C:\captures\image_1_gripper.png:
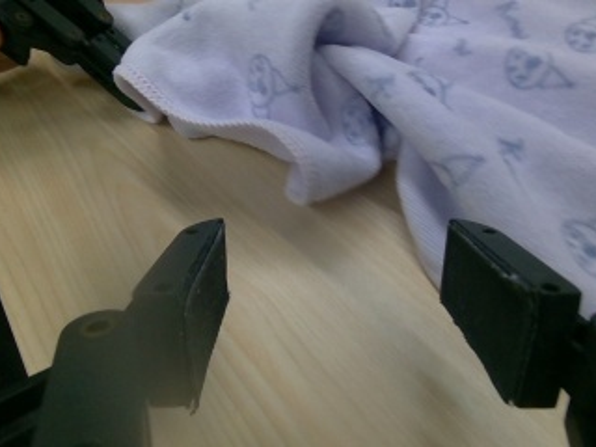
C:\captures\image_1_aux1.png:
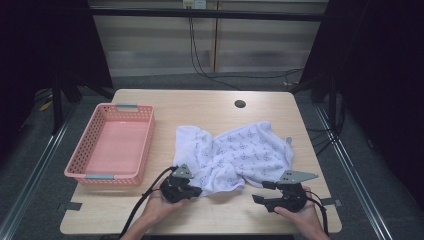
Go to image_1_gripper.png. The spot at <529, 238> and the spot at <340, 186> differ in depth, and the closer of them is the spot at <529, 238>.
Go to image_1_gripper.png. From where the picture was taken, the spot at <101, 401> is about five centimetres away.
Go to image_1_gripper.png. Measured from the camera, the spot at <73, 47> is twenty-one centimetres away.
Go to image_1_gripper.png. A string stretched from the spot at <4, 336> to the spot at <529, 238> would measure thirty centimetres.
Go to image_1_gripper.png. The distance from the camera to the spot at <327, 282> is sixteen centimetres.
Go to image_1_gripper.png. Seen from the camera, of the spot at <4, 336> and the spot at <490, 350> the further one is the spot at <4, 336>.
